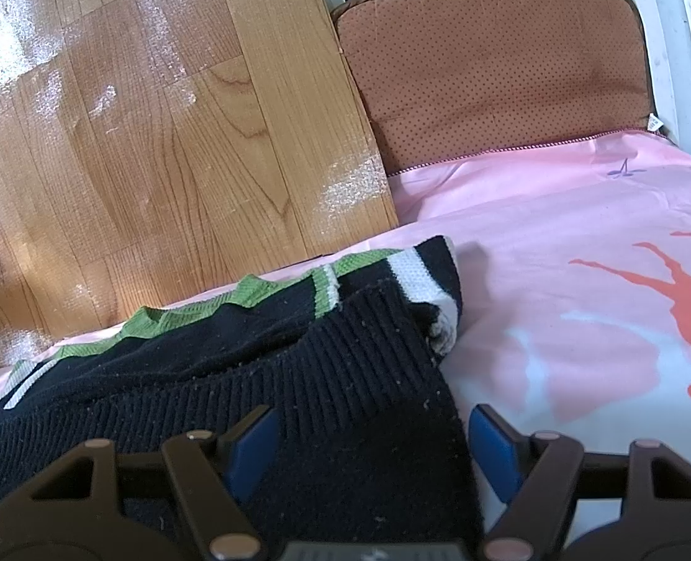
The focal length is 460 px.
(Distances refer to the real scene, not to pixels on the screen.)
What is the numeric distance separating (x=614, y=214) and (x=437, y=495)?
0.877 feet

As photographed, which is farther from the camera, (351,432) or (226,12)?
(226,12)

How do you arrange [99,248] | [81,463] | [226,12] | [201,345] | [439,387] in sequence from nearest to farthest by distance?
[81,463], [439,387], [201,345], [226,12], [99,248]

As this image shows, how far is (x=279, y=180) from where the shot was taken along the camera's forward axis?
1.442 ft

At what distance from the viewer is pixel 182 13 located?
0.391 m

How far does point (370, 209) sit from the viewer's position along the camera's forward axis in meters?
0.424

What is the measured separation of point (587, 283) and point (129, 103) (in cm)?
45.4

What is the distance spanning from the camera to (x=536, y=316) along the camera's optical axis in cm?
22.5

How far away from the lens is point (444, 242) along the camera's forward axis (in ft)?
0.995

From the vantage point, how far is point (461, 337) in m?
0.231

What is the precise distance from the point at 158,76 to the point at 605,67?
0.442 m

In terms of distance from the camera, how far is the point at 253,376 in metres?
0.215

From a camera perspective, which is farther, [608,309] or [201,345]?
[201,345]

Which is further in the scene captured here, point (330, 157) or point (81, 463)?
point (330, 157)

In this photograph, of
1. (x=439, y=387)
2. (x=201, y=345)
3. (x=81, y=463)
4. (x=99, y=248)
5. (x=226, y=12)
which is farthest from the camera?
(x=99, y=248)

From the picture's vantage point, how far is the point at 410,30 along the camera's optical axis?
1.230 ft

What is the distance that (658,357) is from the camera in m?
0.162

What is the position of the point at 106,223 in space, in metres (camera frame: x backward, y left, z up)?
(-0.476, 0.273, 0.068)

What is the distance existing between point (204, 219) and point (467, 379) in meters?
0.351

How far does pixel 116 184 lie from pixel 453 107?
358 mm

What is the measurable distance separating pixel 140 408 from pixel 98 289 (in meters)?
0.347

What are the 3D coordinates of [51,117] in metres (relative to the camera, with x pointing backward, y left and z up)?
(-0.434, 0.342, 0.193)

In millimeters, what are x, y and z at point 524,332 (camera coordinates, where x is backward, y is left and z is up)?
(-215, -88, -25)
